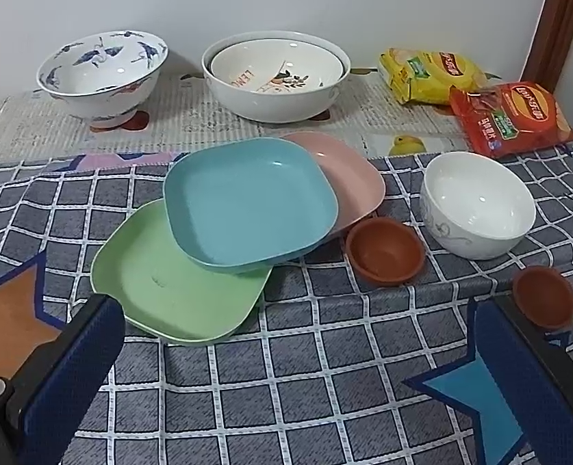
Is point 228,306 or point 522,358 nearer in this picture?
point 522,358

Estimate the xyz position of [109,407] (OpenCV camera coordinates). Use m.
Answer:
(-0.133, 0.136, 0.281)

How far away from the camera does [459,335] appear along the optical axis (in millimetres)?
342

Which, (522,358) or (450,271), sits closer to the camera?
(522,358)

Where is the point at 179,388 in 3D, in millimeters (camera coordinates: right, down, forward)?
(-81, 121, 301)

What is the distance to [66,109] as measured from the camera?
0.455m

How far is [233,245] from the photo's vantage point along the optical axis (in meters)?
0.361

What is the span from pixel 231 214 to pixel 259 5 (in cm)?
36.6

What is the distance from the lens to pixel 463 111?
51.1cm

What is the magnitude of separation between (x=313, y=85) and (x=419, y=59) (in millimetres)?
171

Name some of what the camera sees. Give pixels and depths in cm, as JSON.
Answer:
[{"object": "white bowl", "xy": [476, 204], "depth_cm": 42.4}, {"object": "pink plate", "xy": [350, 169], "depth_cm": 45.4}, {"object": "blue plate", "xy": [248, 201], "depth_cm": 38.6}, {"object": "table", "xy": [309, 456], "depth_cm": 27.3}, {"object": "green plate", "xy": [172, 285], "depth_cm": 35.9}, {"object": "blue-patterned bowl", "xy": [101, 73], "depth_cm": 54.6}]

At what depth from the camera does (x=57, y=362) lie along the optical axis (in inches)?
3.08

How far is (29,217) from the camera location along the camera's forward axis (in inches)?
14.99

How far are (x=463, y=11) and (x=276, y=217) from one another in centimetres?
53.6

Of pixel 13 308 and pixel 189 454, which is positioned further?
pixel 13 308

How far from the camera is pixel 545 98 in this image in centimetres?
50.9

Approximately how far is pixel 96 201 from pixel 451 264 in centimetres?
36.7

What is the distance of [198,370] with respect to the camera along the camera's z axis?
1.030 feet
